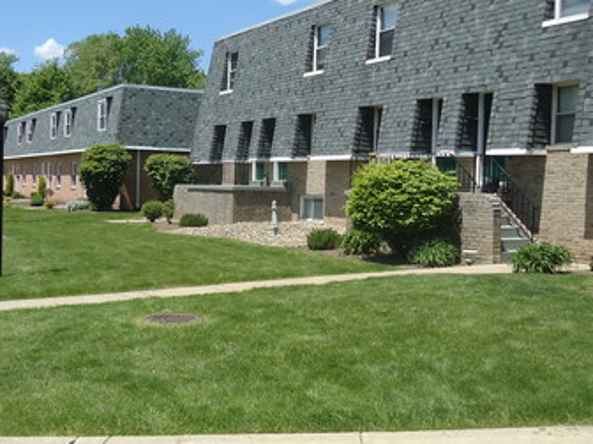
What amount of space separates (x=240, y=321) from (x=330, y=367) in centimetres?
234

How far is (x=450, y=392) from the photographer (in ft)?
21.3

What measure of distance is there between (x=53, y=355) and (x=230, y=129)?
76.3ft

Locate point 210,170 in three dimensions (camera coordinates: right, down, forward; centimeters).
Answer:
(-387, -235, 3348)

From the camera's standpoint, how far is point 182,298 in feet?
37.6

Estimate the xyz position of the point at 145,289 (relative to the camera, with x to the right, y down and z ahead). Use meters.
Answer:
(-2.65, 1.19, 13.00)

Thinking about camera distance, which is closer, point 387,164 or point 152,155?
point 387,164

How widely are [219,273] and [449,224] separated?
5.62 m

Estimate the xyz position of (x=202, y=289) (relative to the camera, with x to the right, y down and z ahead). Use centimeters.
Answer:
(-164, 118, 1285)

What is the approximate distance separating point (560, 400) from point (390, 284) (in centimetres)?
559

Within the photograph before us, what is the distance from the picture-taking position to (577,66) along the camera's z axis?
16007mm

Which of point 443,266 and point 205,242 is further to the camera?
point 205,242

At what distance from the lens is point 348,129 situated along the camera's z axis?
910 inches

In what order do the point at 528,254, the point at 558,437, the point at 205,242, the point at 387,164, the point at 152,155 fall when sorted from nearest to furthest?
the point at 558,437 < the point at 528,254 < the point at 387,164 < the point at 205,242 < the point at 152,155

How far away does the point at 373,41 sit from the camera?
22.9 metres

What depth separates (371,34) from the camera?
2288 centimetres

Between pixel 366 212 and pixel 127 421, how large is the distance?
11.1m

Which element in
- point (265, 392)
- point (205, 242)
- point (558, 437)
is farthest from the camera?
point (205, 242)

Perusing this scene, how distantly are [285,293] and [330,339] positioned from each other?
3256mm

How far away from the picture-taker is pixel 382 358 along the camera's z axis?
7.48 metres

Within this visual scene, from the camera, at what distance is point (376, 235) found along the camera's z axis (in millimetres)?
16896

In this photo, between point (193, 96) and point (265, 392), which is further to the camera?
point (193, 96)

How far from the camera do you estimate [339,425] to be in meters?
5.90
